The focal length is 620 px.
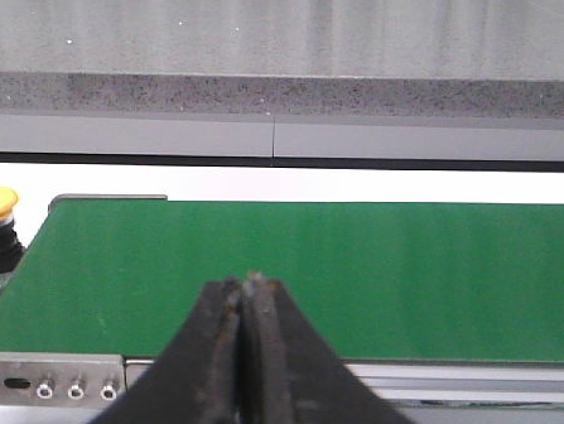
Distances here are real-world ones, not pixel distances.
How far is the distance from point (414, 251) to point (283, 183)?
0.793 ft

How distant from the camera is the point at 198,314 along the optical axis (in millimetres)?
105

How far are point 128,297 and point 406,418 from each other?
0.27 meters

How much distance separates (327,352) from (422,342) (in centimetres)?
22.2

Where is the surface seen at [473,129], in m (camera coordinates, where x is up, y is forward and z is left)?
(0.082, 0.623, -0.188)

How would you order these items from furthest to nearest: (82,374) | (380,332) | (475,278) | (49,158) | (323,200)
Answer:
(49,158) → (323,200) → (475,278) → (380,332) → (82,374)

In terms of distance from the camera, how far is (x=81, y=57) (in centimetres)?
61.3

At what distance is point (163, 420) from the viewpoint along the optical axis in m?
0.07

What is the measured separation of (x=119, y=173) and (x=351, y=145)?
234 millimetres

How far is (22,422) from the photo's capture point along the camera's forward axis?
13.22 inches

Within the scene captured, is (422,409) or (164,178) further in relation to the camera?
(164,178)

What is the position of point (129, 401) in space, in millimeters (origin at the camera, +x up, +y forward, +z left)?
(-23, 76, 19)

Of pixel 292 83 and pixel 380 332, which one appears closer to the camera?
pixel 380 332

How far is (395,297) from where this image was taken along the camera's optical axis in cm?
33.0

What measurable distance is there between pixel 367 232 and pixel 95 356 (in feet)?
0.59

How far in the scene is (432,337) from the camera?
0.30m

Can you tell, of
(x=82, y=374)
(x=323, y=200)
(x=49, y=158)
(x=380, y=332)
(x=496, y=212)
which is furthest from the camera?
(x=49, y=158)

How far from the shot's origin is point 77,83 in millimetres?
576

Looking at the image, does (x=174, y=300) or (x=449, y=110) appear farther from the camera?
(x=449, y=110)

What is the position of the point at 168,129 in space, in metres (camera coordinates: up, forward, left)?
(0.083, 0.611, 0.114)

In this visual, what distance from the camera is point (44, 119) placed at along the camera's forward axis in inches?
23.67

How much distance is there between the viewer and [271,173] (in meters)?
0.61

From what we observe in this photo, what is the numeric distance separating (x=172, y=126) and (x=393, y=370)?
1.285 feet
